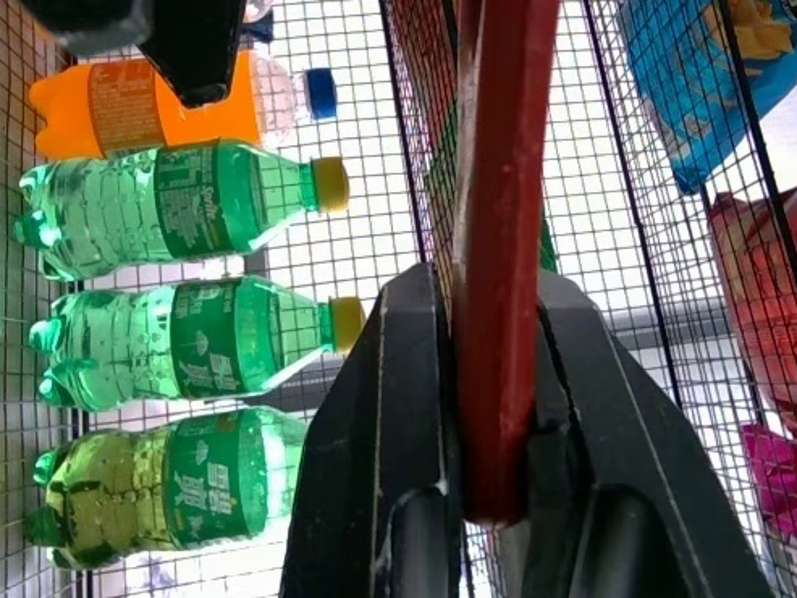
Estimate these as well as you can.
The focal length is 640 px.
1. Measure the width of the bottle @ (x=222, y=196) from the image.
2.1 in
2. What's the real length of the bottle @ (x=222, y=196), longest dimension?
6.2 in
